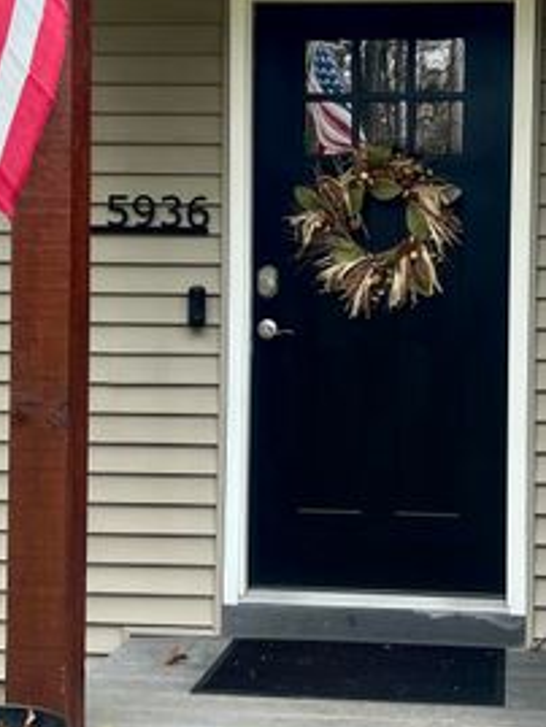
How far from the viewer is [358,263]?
12.6 feet

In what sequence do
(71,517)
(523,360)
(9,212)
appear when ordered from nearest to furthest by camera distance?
(9,212) → (71,517) → (523,360)

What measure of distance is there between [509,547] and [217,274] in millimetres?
1219

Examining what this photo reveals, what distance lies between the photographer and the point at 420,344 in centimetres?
389

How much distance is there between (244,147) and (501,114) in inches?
31.4

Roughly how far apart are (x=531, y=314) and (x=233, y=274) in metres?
0.92

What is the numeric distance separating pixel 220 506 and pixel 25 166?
175 centimetres

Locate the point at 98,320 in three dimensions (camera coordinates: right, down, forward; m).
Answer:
(-0.54, -0.14, 4.02)

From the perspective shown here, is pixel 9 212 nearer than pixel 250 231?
Yes

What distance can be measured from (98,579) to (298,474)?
2.28 feet

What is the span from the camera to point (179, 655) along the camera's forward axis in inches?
147

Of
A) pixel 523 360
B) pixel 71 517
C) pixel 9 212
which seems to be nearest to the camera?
pixel 9 212

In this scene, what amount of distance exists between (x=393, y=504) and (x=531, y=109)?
1.28 meters

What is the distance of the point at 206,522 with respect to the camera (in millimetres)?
3964

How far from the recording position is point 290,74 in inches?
156

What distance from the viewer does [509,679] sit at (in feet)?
11.4

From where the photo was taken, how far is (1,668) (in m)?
3.96

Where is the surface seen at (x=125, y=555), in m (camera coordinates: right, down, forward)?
(-0.45, 0.59, 4.02)

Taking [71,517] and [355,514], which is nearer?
[71,517]

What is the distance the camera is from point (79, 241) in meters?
2.97

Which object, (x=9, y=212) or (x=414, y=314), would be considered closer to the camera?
(x=9, y=212)

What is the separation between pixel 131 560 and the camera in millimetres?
4011

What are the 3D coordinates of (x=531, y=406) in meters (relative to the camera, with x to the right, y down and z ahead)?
(0.78, 0.13, 3.80)
